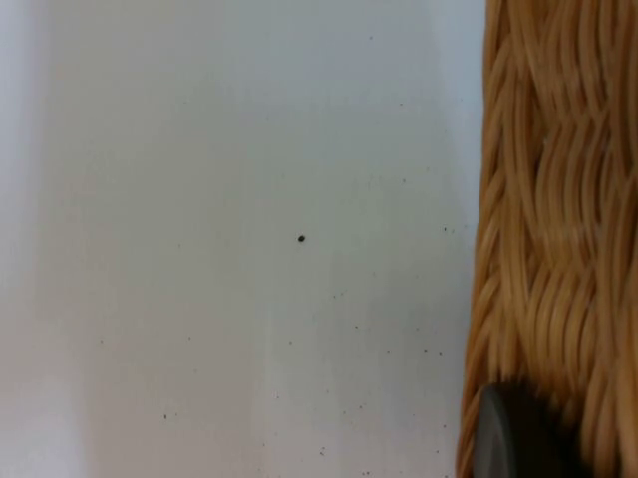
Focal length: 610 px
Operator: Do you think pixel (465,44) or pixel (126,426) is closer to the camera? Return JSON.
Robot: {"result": "pixel (126,426)"}
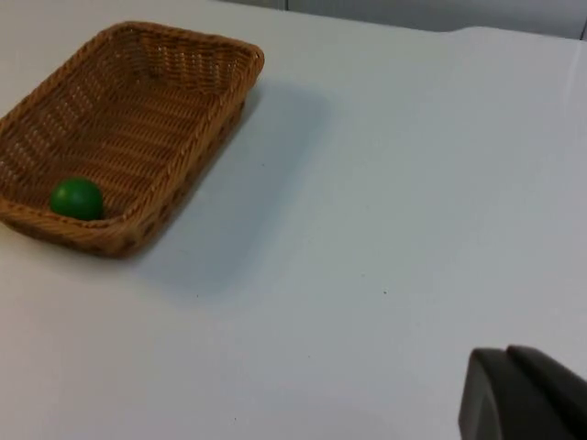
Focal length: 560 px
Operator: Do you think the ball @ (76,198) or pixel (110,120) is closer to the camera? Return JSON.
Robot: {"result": "ball @ (76,198)"}
